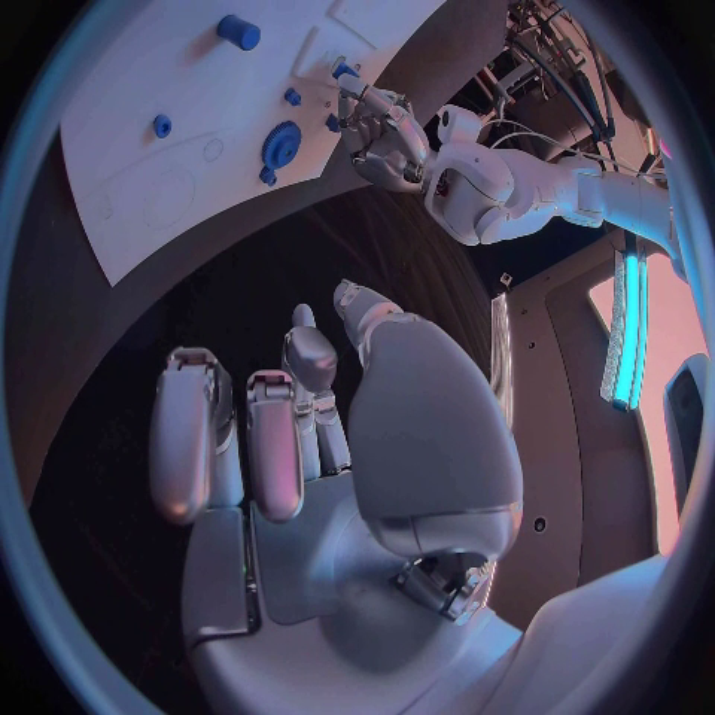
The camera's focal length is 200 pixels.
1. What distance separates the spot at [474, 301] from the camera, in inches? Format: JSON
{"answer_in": 79.2}
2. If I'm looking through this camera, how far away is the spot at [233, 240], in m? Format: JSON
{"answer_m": 0.303}
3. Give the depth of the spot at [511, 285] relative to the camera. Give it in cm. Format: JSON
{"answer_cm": 236.2}
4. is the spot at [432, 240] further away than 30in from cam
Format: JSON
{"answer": true}
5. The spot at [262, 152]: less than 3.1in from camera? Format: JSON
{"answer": false}
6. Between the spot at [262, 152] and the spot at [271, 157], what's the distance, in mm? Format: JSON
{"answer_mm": 13}
